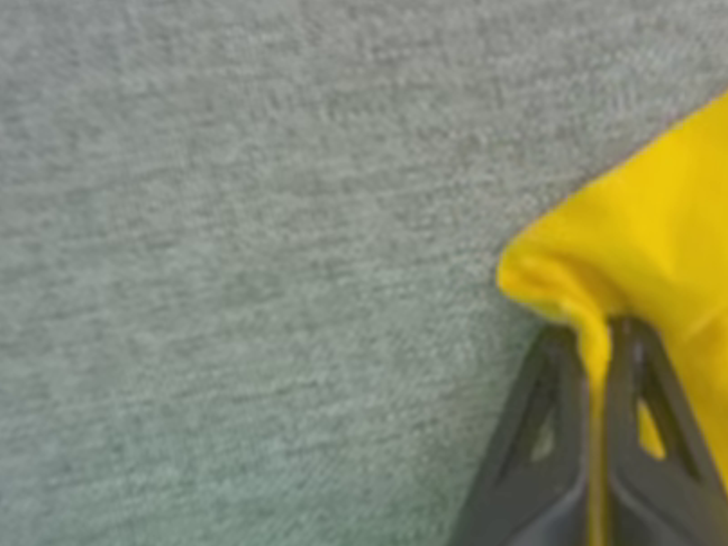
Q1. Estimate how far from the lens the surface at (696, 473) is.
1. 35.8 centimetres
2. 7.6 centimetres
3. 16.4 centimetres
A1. 2.

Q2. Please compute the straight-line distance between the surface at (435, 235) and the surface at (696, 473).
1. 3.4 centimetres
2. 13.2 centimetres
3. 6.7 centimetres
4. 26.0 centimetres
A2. 1.

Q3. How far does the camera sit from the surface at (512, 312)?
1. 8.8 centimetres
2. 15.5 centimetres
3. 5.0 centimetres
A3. 1.

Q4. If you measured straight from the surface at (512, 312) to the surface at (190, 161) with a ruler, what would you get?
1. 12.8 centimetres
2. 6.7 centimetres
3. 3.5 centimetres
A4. 3.

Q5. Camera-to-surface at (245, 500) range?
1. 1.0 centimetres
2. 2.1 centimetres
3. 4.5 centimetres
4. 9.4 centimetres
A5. 4.

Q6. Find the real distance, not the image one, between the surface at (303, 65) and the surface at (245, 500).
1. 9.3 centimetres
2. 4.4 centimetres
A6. 2.

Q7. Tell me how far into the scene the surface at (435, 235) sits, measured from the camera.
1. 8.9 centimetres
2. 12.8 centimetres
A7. 1.

